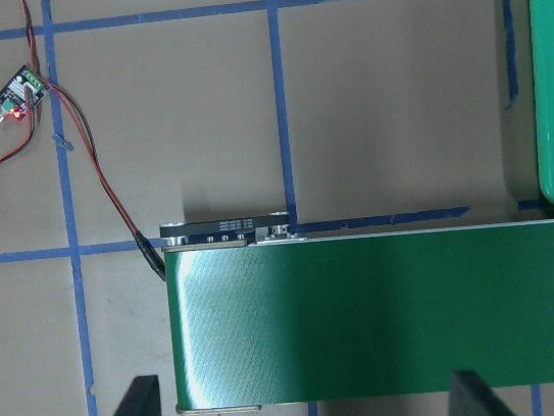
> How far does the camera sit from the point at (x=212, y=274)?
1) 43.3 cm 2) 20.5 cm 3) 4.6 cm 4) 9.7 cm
1) 43.3 cm
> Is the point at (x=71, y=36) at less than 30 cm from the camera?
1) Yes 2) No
2) No
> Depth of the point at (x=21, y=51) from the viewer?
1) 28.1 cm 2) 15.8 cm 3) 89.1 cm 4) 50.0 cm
4) 50.0 cm
